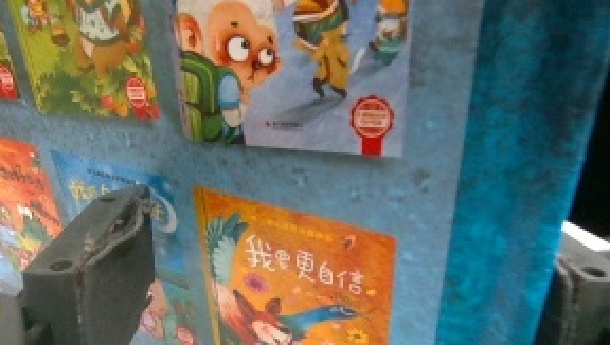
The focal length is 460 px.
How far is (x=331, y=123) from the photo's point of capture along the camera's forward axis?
0.072 m

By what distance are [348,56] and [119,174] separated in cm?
6.3

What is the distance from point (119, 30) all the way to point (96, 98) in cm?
1.7

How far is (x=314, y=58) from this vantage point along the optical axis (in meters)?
0.070

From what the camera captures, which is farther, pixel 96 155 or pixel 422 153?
pixel 96 155

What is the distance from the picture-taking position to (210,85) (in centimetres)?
8.0

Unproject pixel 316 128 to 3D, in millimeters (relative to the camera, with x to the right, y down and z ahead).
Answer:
(2, -7, 74)

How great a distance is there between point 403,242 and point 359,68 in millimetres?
28

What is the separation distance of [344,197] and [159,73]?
0.041 metres

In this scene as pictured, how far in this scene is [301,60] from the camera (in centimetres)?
7.1

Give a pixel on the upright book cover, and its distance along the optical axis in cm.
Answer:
(359, 149), 7.2 cm

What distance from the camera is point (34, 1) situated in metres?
0.092

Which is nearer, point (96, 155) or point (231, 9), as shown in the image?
point (231, 9)

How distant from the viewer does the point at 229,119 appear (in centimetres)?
8.0

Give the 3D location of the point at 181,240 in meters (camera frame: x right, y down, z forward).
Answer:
(-0.027, 0.015, 0.098)

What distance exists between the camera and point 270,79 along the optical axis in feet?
0.244

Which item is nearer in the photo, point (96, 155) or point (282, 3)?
point (282, 3)

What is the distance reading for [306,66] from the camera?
71 mm
